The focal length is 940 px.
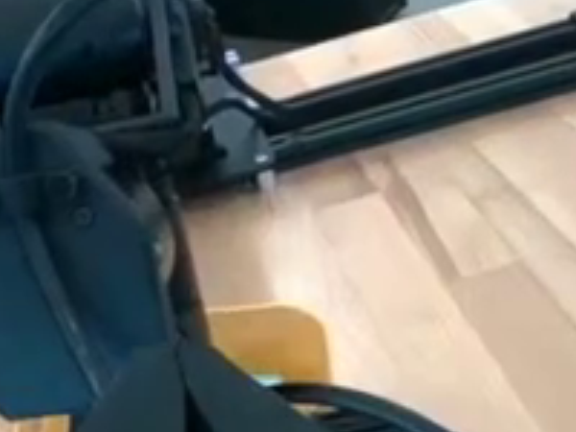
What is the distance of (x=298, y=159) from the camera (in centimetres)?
70.0

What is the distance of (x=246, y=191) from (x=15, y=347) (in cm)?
45.6

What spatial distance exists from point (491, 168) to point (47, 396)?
479 millimetres

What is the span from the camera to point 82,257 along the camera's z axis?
0.230 metres

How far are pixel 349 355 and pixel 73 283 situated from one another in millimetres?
322

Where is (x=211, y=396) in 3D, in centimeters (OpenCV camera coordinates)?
(-0.8, 1.8, 9.3)

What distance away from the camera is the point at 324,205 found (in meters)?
0.657

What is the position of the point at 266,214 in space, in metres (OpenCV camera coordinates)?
(-0.018, -0.001, 0.659)

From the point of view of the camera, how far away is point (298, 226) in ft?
2.107

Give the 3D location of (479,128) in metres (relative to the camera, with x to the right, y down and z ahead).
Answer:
(0.131, -0.063, 0.710)

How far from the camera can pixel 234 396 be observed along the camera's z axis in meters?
0.093

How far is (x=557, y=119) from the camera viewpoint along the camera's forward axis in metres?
0.701

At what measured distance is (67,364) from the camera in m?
0.234

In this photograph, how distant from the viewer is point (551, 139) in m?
0.682

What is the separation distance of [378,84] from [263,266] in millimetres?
204

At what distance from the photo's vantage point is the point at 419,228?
0.621 metres
